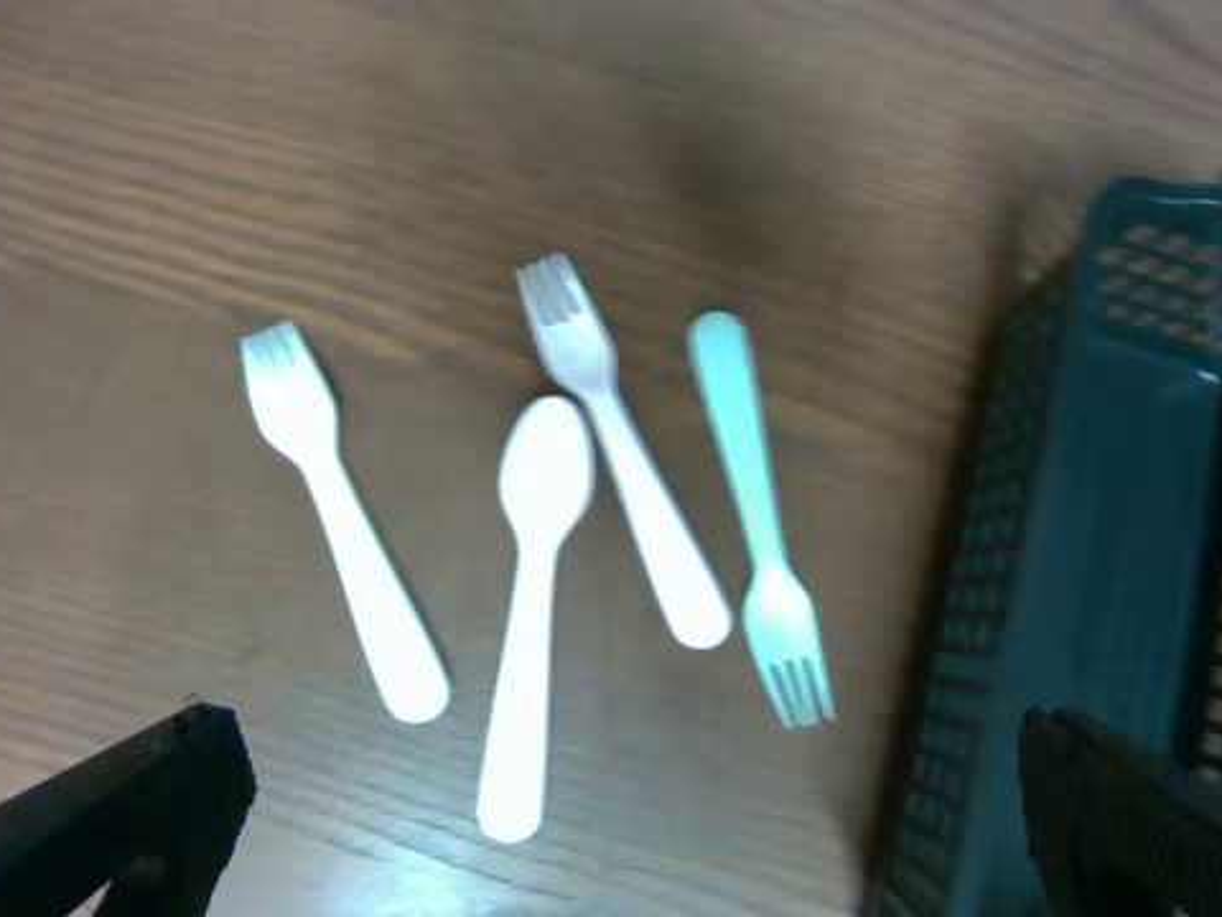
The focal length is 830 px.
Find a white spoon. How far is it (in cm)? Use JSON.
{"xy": [548, 467], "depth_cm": 31.1}
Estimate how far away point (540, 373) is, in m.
0.325
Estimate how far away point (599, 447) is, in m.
0.323
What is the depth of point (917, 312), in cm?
34.3
